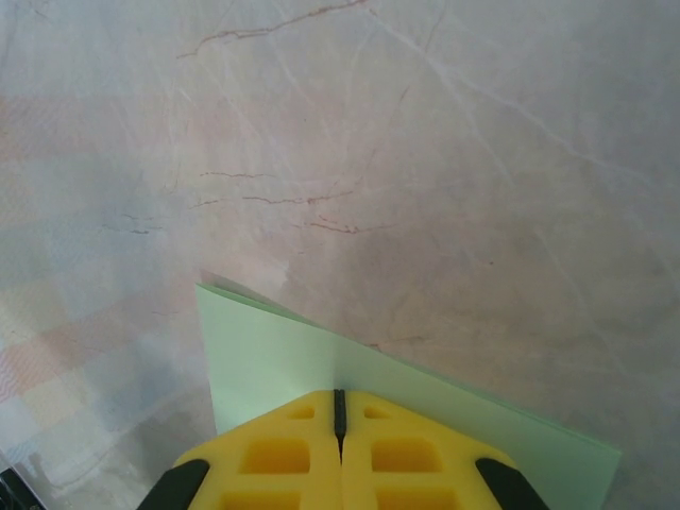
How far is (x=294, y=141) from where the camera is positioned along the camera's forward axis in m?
0.078

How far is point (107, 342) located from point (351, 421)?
132 mm

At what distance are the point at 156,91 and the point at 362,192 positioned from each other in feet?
0.196

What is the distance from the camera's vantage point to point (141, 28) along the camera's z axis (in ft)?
0.307

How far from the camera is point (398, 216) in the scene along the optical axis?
0.230 ft

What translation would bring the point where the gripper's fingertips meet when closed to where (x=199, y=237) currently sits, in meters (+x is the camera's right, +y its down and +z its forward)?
(-0.036, -0.040, 0.013)

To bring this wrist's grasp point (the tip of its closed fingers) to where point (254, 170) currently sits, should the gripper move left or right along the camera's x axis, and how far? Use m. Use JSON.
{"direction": "left", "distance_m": 0.018}

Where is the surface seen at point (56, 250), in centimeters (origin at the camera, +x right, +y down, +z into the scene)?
(-11.2, -0.3, 16.7)

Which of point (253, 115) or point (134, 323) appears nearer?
point (253, 115)

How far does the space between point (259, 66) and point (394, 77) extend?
0.028 meters

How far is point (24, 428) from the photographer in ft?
1.070

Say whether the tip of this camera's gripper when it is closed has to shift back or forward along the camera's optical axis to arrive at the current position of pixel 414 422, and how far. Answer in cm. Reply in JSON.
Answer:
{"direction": "back", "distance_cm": 1.9}

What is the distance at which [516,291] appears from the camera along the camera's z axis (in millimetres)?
63

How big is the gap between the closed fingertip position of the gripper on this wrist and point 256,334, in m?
0.029

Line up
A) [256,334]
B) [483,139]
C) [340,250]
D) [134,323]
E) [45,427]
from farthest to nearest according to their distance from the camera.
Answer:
1. [45,427]
2. [134,323]
3. [256,334]
4. [340,250]
5. [483,139]

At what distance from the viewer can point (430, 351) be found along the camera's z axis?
0.075 meters

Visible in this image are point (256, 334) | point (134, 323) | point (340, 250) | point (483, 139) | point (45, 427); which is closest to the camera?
point (483, 139)

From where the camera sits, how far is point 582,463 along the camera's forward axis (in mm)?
65

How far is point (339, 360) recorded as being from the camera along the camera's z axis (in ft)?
0.296

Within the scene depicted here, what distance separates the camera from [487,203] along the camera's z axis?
2.40 inches

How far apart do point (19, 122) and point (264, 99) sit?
0.123 meters

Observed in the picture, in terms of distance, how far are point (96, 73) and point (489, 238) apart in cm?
10.9

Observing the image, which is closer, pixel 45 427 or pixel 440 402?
pixel 440 402

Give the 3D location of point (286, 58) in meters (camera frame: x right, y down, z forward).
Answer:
(-0.009, -0.035, 0.073)

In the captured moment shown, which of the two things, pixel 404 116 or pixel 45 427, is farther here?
pixel 45 427

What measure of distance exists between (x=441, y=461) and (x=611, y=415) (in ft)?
0.084

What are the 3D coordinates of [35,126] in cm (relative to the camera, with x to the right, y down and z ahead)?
(-10.3, -4.5, 14.2)
